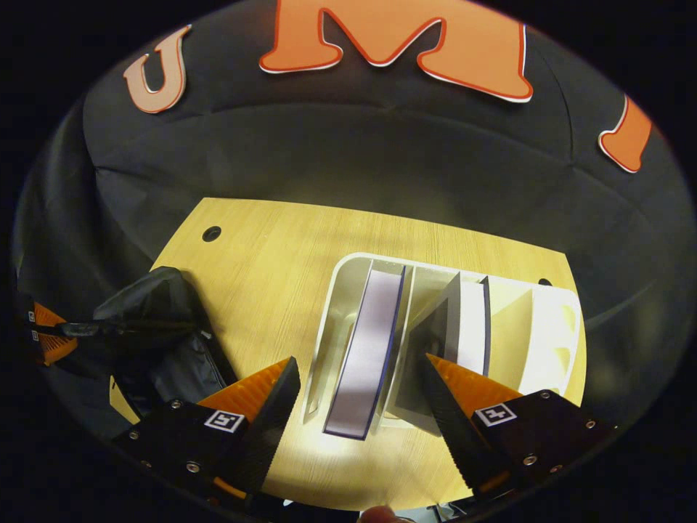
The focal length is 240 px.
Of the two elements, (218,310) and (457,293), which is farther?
(218,310)

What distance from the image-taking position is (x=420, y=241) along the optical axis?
511 mm

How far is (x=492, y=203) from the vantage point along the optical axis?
39.9 centimetres

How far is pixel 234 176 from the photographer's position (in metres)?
0.505

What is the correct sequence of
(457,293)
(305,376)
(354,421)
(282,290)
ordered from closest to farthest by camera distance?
(354,421) < (457,293) < (305,376) < (282,290)

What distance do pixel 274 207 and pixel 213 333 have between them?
0.389 meters

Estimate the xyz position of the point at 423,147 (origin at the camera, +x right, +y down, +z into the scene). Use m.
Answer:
(0.120, -0.210, 0.324)

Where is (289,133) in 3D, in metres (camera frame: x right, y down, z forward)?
(-0.107, -0.264, 0.358)

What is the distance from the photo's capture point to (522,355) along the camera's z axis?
8.04 inches

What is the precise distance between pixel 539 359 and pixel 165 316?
603 millimetres

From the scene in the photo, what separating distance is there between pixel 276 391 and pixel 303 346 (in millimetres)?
288

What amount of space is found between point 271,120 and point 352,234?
325 millimetres

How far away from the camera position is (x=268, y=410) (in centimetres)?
8.1

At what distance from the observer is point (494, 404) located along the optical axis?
0.070 metres

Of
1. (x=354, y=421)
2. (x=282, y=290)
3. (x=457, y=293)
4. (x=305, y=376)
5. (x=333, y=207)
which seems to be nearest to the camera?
(x=354, y=421)

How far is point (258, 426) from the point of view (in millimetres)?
66

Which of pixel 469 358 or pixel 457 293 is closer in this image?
pixel 469 358

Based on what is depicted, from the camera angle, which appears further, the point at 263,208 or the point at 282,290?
the point at 263,208

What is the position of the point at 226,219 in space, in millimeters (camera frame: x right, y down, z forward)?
(-336, -134, 576)

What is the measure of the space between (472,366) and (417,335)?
13.2 centimetres

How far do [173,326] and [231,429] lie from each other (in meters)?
0.387

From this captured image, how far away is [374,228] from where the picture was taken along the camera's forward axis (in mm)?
535

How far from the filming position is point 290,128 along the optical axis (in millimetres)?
345
